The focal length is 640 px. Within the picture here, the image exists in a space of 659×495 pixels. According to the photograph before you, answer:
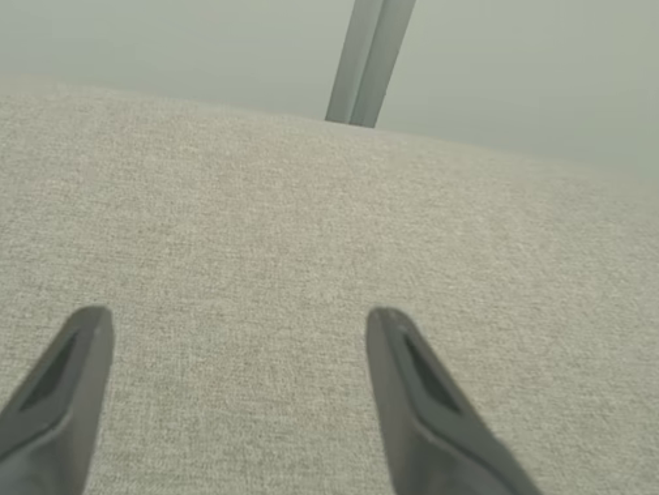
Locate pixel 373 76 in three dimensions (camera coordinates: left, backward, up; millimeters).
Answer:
(-53, -796, 204)

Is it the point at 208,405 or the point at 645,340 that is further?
the point at 645,340

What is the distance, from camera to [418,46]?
30.98 inches

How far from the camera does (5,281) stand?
235 millimetres

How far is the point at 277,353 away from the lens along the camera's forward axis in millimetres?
243

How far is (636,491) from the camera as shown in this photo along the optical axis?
0.774 ft

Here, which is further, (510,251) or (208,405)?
(510,251)

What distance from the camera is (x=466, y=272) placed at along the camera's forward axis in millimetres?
321

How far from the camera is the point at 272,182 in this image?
1.171 ft

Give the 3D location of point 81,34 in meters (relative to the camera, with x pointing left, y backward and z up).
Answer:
(0.278, -0.705, 0.244)

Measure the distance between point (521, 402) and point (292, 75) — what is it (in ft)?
1.937

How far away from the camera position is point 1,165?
30.5 cm

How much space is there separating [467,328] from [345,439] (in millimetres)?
91

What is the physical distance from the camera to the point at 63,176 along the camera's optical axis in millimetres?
309

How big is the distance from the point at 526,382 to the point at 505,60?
0.623 metres

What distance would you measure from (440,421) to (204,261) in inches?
8.17

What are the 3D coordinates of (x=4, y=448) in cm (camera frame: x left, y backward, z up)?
(3.8, -6.9, -2.4)

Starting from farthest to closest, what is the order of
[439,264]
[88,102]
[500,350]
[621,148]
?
1. [621,148]
2. [88,102]
3. [439,264]
4. [500,350]

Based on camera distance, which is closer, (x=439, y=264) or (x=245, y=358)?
(x=245, y=358)

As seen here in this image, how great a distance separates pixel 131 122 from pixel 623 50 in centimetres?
65.3

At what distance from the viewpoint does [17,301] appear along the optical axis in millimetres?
229

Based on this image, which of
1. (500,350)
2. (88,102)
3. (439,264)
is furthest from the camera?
(88,102)

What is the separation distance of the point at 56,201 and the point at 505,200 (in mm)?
264
